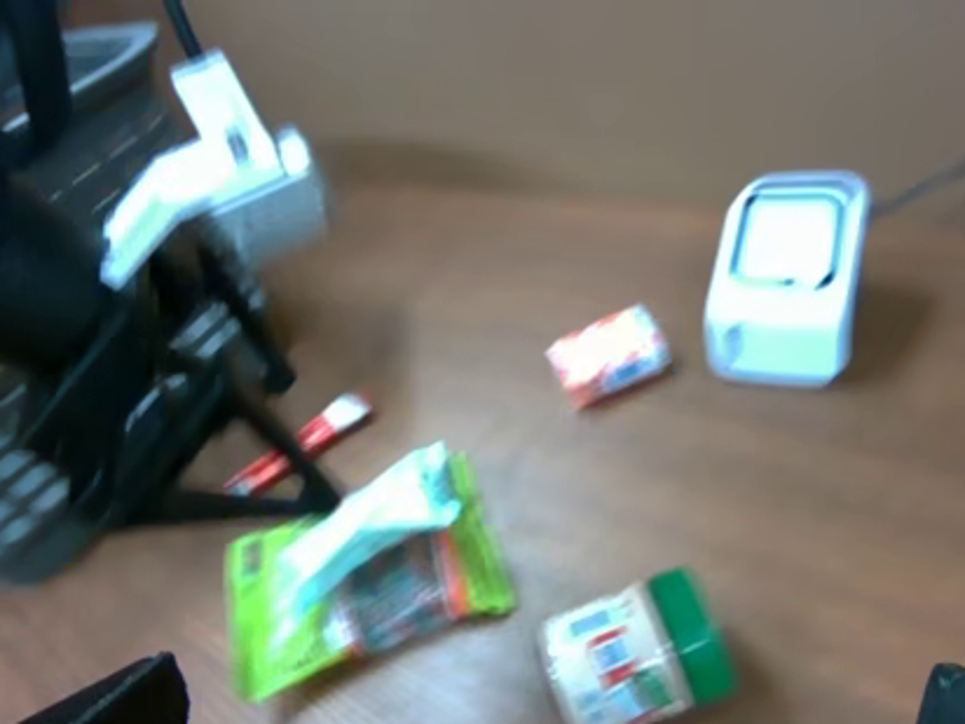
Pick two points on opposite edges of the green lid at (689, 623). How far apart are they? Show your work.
Actual span ~ 6.3 cm
Edge pixels: (668, 572), (721, 698)
Apparent span = sqrt((721 - 668)**2 + (698 - 572)**2) = 137 px
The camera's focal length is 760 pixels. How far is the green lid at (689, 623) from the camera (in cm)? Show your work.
Distance from the camera = focal length * actual span / apparent span = 760 * 6.3 / 137 = 34.9 cm
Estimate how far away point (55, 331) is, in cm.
24.2
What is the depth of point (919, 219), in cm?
58.9
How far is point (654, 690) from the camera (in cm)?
35.5
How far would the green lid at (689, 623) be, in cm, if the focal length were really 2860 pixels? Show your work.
Distance from the camera = focal length * actual span / apparent span = 2860 * 6.3 / 137 = 131.5 cm
